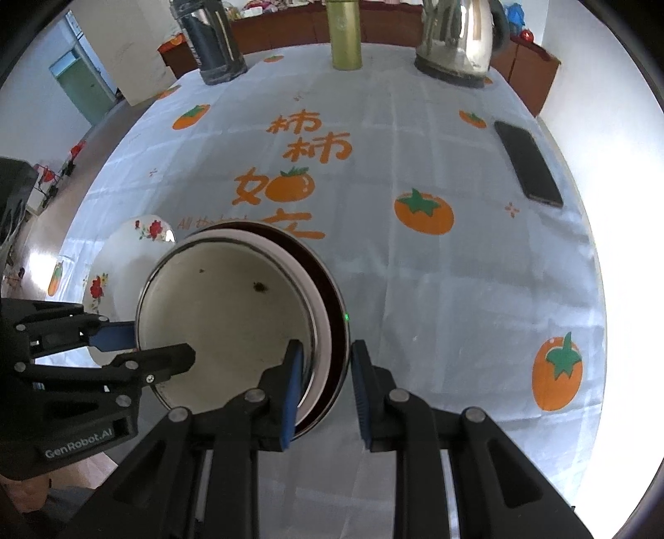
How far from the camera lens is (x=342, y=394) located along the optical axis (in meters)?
0.192

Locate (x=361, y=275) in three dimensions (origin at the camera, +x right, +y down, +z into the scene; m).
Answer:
(0.033, -0.007, 0.223)

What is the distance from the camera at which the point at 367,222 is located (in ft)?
0.792

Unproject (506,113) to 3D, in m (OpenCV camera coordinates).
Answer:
(0.335, -0.313, 0.295)

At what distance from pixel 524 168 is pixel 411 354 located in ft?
0.986

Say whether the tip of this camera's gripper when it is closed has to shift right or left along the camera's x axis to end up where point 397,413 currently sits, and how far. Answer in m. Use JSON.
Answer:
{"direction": "right", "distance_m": 0.022}

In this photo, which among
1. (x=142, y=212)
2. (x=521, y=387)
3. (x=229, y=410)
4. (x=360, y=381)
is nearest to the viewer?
(x=229, y=410)

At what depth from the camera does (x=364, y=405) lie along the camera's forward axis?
0.084 m

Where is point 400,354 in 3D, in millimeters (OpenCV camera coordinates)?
(62, 58, 197)

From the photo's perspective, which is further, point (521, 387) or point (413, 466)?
point (521, 387)

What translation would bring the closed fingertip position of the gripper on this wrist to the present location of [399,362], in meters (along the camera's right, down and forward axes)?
(0.059, 0.028, 0.065)

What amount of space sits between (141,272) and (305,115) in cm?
30.9

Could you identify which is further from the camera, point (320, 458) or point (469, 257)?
point (469, 257)

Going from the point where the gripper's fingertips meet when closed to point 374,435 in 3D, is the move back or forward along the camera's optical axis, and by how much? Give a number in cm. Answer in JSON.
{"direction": "back", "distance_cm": 6.3}

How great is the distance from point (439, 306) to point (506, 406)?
4.67 inches

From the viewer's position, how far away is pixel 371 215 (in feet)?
0.799

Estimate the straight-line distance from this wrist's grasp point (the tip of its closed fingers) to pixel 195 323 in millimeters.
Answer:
85

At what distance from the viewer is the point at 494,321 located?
0.634 feet

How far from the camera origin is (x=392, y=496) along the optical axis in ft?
0.506

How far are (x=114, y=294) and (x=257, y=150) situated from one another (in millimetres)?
265

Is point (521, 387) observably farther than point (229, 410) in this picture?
Yes

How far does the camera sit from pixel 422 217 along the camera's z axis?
0.777 feet

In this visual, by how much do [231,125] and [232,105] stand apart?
0.085 meters

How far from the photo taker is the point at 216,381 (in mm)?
143

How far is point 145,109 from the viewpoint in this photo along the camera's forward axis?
480 mm

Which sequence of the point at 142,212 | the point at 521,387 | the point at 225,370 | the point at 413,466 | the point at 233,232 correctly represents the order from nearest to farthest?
the point at 413,466 → the point at 233,232 → the point at 225,370 → the point at 521,387 → the point at 142,212

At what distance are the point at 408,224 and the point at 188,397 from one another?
23.5 centimetres
